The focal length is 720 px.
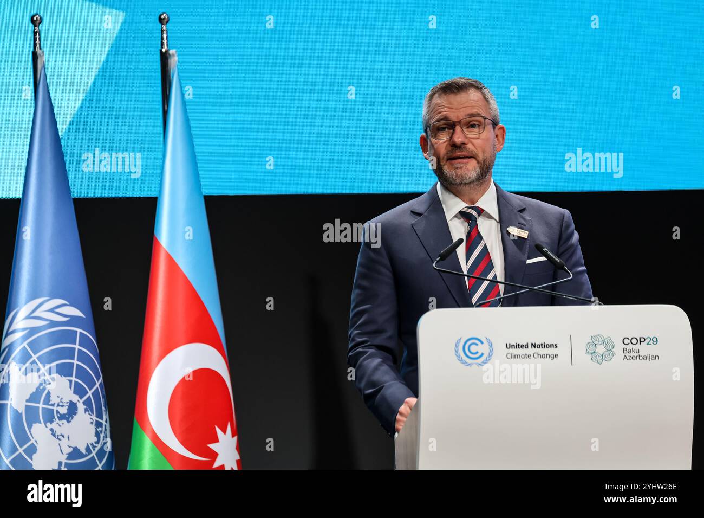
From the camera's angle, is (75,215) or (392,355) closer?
(392,355)

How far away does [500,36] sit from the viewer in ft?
10.1

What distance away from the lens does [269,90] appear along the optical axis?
3117 millimetres

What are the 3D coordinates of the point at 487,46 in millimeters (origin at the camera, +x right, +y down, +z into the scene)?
(574, -900, 3072)

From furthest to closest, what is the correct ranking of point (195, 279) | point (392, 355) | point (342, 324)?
point (342, 324) > point (195, 279) > point (392, 355)

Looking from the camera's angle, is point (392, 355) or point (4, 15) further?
point (4, 15)

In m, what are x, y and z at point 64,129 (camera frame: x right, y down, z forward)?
(-1.23, -0.56, 3.11)

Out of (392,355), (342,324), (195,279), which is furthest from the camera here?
(342,324)

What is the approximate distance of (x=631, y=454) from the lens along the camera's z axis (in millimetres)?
1335

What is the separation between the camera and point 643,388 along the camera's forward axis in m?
1.34

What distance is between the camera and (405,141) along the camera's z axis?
3.10 metres

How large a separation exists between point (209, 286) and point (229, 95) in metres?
0.89

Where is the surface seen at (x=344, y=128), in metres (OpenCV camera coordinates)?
(-0.03, -0.56, 3.11)

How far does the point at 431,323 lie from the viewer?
1349 millimetres

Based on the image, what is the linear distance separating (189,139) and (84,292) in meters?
0.71

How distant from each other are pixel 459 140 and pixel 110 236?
176 cm

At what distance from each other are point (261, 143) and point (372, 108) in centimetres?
50

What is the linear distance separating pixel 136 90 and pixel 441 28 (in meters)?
1.33

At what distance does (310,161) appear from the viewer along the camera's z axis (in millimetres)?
3113

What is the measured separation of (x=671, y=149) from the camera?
9.96ft

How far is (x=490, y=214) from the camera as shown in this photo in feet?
7.16

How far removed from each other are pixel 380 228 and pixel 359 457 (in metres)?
1.38

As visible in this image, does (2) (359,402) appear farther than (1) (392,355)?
Yes
